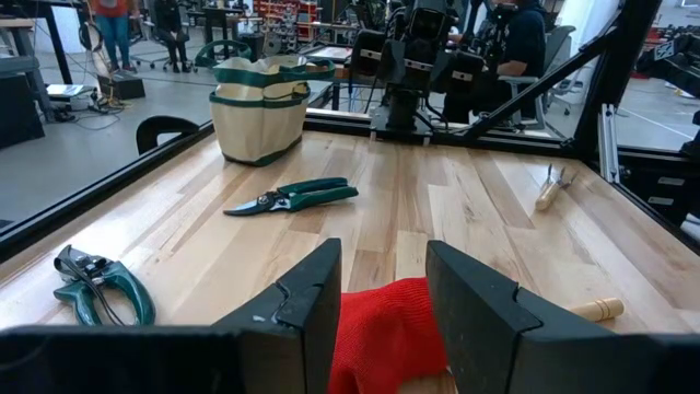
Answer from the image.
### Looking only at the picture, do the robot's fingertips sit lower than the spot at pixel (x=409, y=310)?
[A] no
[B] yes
[A] no

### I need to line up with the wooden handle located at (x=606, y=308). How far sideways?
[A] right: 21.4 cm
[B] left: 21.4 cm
[A] right: 21.4 cm

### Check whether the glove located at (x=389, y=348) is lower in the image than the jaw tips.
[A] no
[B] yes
[B] yes

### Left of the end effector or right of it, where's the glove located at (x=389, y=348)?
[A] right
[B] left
[A] right

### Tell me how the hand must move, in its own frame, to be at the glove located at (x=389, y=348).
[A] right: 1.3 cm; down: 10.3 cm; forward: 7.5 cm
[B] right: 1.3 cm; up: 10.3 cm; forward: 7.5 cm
[A] right: 1.3 cm; down: 10.3 cm; forward: 7.5 cm

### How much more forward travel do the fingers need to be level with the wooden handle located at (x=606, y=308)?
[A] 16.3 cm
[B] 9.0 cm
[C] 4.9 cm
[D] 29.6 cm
[A] 16.3 cm

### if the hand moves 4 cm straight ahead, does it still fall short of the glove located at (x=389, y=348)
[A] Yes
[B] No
[A] Yes

